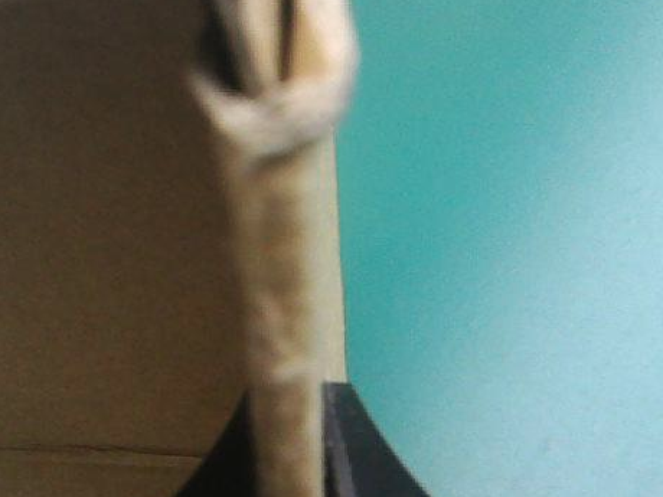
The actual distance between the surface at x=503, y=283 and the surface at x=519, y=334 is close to 2.0 centimetres.
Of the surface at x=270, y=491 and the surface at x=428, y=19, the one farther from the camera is the surface at x=428, y=19.
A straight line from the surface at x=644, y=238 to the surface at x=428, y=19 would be 13.2 centimetres long.
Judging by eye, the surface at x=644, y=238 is 25.3 centimetres from the camera.
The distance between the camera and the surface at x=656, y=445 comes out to 21.7 centimetres.
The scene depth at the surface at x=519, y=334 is 23.9 centimetres.
